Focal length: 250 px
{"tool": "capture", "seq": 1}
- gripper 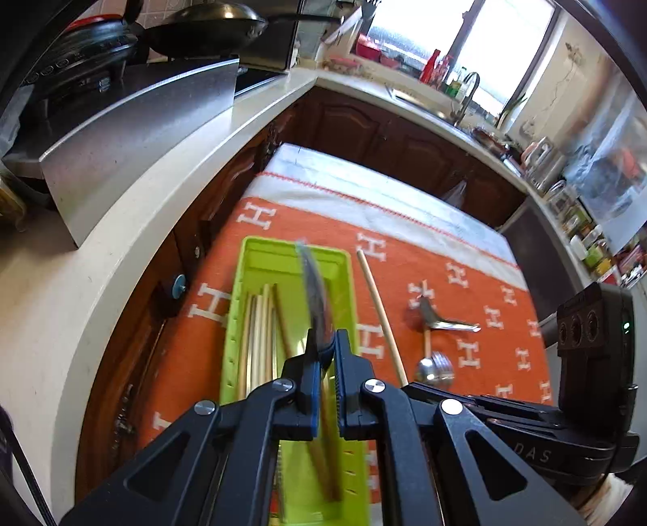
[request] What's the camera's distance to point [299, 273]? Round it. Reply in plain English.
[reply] It's roughly 30 centimetres from the lens.
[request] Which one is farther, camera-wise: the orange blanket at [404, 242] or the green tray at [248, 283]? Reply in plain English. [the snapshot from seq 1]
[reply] It would be the orange blanket.
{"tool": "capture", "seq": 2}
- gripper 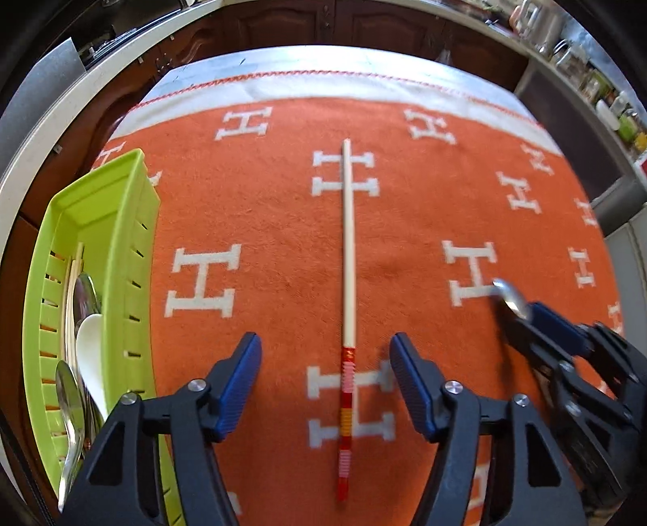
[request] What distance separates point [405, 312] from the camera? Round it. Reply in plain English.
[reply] Its depth is about 13 centimetres.
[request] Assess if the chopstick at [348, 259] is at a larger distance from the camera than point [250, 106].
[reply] no
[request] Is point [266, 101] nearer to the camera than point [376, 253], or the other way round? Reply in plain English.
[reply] Point [376, 253], I think.
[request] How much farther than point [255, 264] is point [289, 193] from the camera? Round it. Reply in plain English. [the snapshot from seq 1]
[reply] Roughly 10 centimetres farther from the camera.
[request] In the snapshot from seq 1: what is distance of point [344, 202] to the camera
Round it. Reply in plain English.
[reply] About 41 centimetres.
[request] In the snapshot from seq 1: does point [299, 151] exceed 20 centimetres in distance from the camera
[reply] yes
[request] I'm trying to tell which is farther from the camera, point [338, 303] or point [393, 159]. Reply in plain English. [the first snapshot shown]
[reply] Point [393, 159] is deeper.
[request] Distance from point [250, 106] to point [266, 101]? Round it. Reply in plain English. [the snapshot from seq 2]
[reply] My estimate is 2 centimetres.
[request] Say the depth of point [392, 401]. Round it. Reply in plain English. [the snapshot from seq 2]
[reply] I'd say 12 centimetres.
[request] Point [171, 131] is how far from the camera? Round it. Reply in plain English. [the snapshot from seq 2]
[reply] Roughly 19 centimetres from the viewpoint.
